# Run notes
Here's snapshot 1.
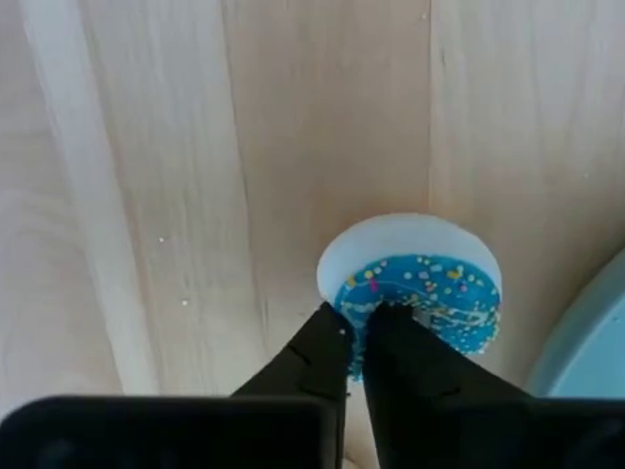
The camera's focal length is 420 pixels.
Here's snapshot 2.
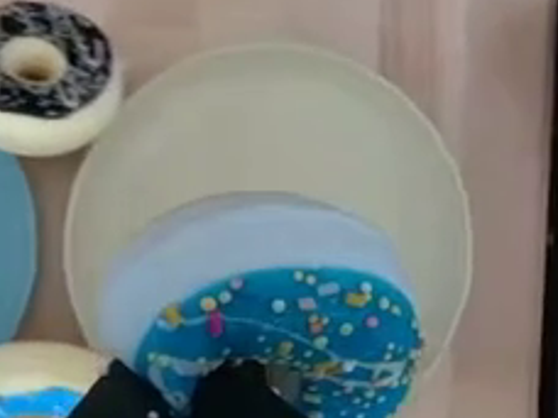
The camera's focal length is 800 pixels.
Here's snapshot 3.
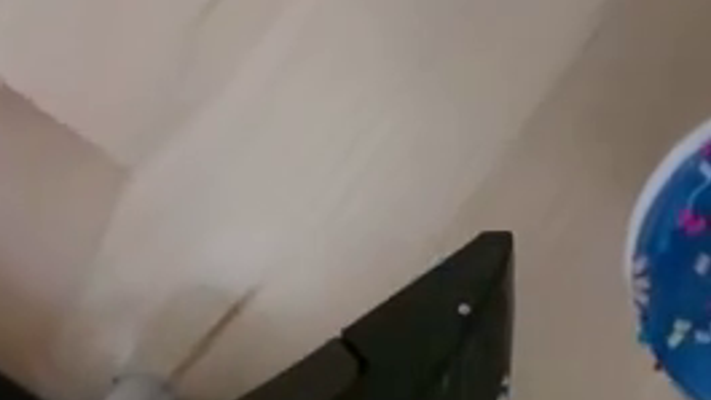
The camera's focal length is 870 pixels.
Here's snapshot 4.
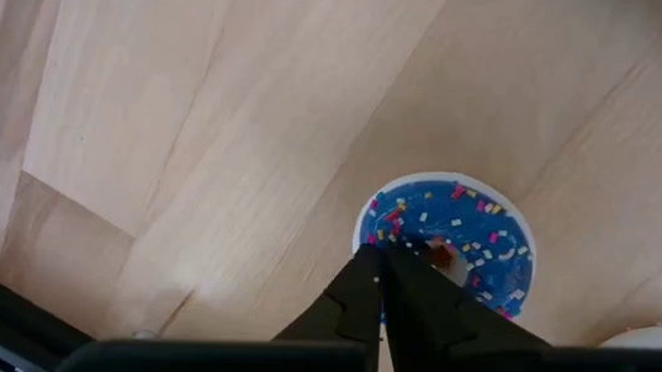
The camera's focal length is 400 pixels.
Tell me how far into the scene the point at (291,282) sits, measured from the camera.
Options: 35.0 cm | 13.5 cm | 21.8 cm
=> 13.5 cm
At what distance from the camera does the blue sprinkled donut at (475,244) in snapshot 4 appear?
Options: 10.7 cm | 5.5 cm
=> 10.7 cm
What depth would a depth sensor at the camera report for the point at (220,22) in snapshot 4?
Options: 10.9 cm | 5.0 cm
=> 10.9 cm
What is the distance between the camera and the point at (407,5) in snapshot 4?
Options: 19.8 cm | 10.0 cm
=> 10.0 cm
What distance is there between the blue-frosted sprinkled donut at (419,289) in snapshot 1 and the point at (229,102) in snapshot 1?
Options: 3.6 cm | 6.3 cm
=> 6.3 cm
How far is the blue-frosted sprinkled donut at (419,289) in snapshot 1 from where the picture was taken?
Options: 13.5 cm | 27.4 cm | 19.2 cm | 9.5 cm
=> 9.5 cm
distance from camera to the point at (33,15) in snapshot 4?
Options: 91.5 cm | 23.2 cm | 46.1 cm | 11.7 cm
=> 11.7 cm
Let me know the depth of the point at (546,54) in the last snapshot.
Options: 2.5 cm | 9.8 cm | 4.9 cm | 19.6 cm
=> 9.8 cm
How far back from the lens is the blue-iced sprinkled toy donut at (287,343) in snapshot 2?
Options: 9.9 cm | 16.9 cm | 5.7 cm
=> 9.9 cm
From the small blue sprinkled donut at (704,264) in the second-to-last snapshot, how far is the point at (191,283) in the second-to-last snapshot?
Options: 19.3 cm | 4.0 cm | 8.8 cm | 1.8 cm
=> 8.8 cm
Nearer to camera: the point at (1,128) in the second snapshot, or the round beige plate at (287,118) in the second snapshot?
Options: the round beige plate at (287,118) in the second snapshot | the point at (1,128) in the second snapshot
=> the point at (1,128) in the second snapshot
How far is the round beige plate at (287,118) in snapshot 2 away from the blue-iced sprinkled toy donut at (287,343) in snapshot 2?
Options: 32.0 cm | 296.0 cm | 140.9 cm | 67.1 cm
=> 32.0 cm
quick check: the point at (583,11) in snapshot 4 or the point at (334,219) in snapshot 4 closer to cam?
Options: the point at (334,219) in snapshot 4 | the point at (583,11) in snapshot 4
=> the point at (583,11) in snapshot 4
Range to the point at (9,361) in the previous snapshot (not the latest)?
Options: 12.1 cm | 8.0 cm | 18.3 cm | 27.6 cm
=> 18.3 cm
